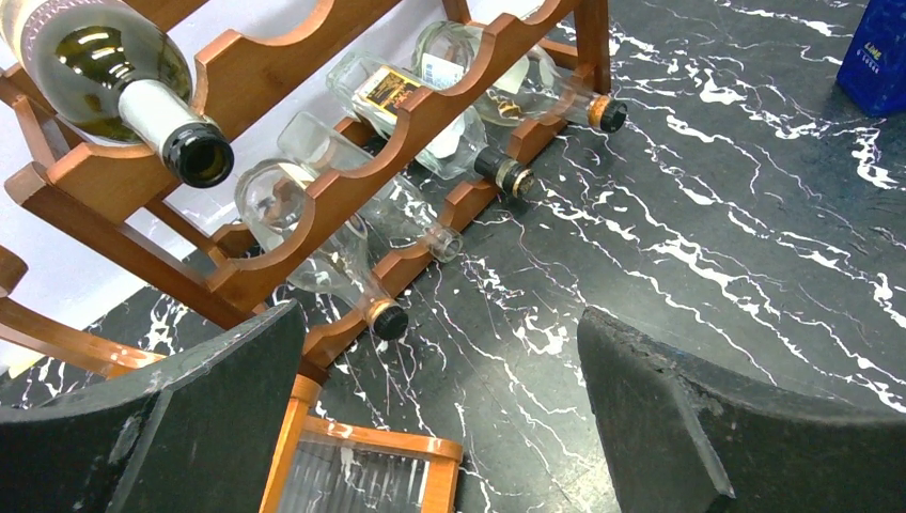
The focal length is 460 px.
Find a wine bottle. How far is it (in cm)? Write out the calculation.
Position in the image: (105, 64)
Edges: (83, 131), (157, 27)
Apparent size = sqrt((157 - 83)**2 + (131 - 27)**2) = 128 px
True size ~ 7.2 cm
Depth = focal length * true size / apparent size = 460 * 7.2 / 128 = 25.9 cm
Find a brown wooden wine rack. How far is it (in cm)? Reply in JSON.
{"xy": [86, 184], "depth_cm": 22.7}
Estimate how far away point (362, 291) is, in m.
0.389
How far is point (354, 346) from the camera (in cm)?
42.9
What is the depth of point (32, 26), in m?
0.245
